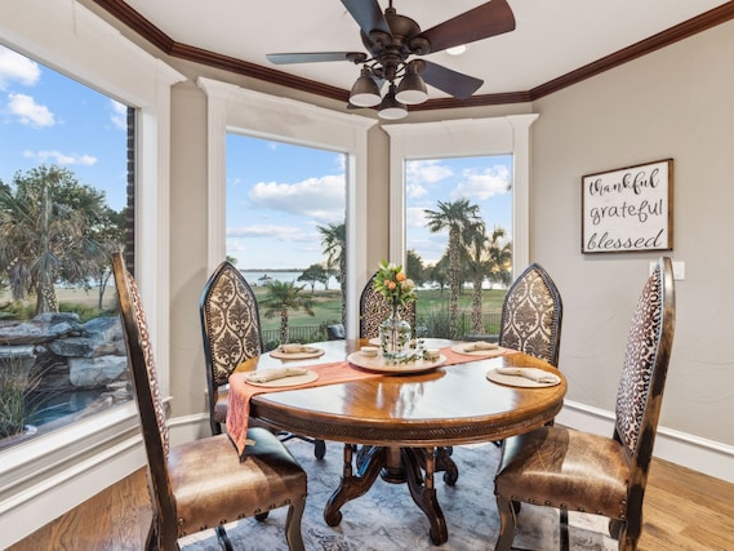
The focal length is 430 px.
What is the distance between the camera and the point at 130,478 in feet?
8.35

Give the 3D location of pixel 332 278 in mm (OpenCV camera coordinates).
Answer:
(-301, 21, 3745)

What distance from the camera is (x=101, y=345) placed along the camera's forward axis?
2.57 metres

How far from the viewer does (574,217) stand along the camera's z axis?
331cm

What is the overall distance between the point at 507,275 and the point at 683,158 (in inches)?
60.4

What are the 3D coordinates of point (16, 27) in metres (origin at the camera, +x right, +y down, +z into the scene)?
(-1.56, -1.10, 1.95)

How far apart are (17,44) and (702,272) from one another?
151 inches

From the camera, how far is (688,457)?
258cm

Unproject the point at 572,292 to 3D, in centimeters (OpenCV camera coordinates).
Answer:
(163, 13, 334)

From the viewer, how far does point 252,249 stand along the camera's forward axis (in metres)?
3.39

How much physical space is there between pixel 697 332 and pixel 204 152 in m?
3.43

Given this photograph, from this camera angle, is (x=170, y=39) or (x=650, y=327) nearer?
(x=650, y=327)

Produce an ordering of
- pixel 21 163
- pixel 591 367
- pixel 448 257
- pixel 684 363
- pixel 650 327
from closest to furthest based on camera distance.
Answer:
pixel 650 327, pixel 21 163, pixel 684 363, pixel 591 367, pixel 448 257

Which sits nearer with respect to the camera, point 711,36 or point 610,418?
point 711,36

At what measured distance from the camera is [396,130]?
3.80 metres

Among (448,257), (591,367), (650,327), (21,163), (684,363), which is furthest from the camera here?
(448,257)

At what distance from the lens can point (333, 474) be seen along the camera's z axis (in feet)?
8.31

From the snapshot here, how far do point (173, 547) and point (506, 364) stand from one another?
1515 millimetres

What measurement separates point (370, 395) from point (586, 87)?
2976mm

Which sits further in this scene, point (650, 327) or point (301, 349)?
point (301, 349)

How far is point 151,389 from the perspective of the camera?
53.1 inches

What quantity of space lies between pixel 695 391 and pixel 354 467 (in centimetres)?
216

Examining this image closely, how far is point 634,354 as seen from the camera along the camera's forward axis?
1.58m
